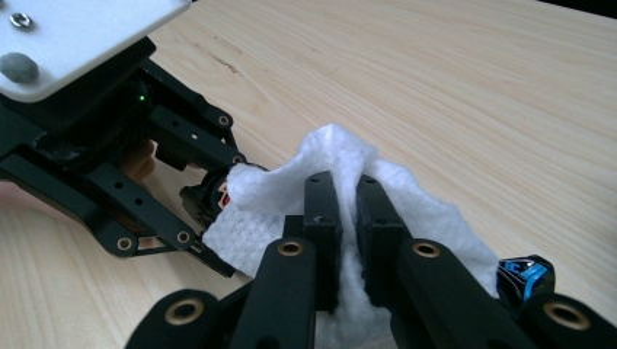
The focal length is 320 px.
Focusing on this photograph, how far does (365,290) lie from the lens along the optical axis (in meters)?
0.079

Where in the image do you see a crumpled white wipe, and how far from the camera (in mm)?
(342, 156), 111 mm

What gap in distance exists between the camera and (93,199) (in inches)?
5.07

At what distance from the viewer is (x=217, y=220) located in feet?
0.390

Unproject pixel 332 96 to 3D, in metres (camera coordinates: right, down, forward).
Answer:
(0.021, -0.068, 0.276)

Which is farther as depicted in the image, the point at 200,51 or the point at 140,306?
the point at 200,51

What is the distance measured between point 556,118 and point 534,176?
0.069 meters

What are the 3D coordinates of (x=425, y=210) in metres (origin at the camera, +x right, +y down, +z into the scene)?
(0.036, 0.011, 0.097)

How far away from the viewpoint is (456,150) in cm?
22.5

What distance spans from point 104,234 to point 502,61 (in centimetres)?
33.7

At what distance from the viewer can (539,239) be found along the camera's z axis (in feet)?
0.583

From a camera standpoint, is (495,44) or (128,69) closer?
(128,69)

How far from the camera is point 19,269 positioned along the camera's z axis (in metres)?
0.187

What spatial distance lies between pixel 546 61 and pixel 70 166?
0.366m

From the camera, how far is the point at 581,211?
0.187 meters

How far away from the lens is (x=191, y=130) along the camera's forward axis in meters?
0.149

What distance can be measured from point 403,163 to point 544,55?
20.1 centimetres

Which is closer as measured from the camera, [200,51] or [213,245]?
[213,245]
